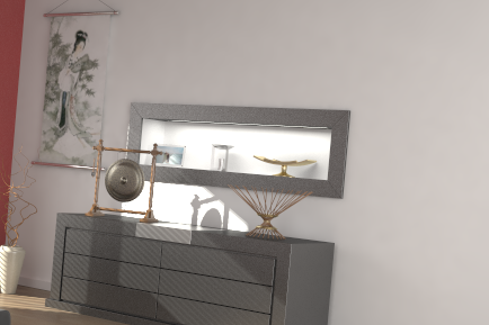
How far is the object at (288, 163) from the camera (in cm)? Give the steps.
Opposite edges: (254, 157), (316, 162)
Physical span ≈ 37.7 cm
Span in the image = √((316 - 254)² + (162 - 157)²) = 62 px
Focal length ≈ 1000 px
Distance = focal length × physical span / span in the image = 1000 × 37.7 / 62 = 608.1 cm
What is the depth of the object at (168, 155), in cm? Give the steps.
Opposite edges: (155, 158), (183, 158)
Physical span ≈ 18.4 cm
Span in the image = 183 - 155 = 28 px
Distance = focal length × physical span / span in the image = 1000 × 18.4 / 28 = 657.1 cm
